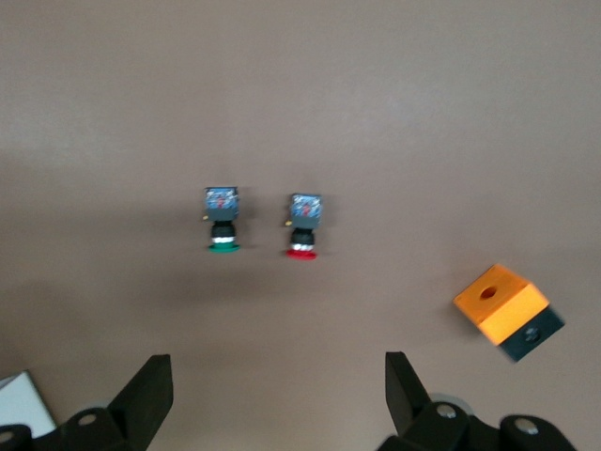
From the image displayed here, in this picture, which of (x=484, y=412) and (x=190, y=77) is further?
(x=484, y=412)

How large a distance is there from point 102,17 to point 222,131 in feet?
0.596

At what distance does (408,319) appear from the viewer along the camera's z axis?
477mm

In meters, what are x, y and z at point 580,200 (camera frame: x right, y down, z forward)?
(0.339, -0.032, 0.439)

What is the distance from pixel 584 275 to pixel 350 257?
299 mm

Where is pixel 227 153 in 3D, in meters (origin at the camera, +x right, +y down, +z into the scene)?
(-0.090, -0.088, 0.438)

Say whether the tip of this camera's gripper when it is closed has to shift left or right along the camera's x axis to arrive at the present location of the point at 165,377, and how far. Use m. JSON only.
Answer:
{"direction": "left", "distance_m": 0.044}

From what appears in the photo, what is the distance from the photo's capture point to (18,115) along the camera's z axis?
433 mm

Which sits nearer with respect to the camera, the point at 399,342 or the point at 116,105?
the point at 116,105

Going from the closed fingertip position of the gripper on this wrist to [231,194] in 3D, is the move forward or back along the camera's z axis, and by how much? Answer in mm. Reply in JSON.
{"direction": "forward", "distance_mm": 257}

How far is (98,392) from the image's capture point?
50.9 cm

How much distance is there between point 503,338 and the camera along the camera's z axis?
0.398 m

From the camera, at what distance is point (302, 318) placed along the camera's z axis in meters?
0.480

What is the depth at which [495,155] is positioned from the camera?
1.412 feet

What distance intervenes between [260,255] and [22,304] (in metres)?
0.331

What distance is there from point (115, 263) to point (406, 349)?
0.399 m

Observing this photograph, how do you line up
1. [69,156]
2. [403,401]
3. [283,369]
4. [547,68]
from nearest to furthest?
1. [403,401]
2. [547,68]
3. [69,156]
4. [283,369]

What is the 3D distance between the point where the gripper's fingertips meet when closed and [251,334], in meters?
0.339

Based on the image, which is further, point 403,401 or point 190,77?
point 190,77

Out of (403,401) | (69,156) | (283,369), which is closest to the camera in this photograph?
(403,401)

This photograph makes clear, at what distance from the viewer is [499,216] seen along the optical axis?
1.462 feet

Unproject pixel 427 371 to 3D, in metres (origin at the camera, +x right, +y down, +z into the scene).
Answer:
(0.170, 0.197, 0.492)

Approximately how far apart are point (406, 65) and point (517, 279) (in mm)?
274

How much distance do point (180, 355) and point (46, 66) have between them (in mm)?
395

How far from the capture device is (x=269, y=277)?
469 mm

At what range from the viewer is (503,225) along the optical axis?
1.469 feet

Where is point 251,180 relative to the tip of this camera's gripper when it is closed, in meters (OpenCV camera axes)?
(-0.052, -0.116, 0.280)
